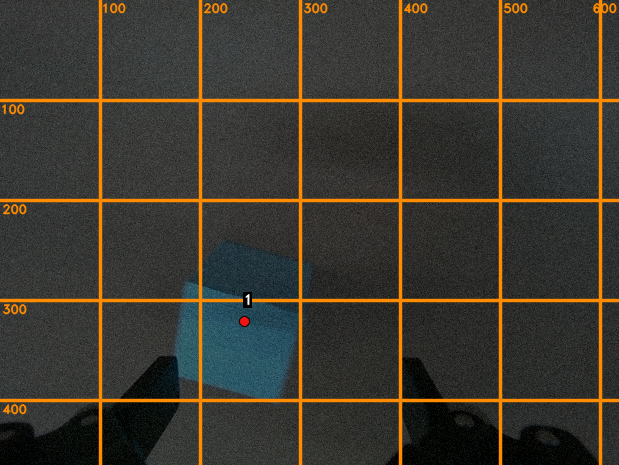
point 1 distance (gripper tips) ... 3.6 centimeters.
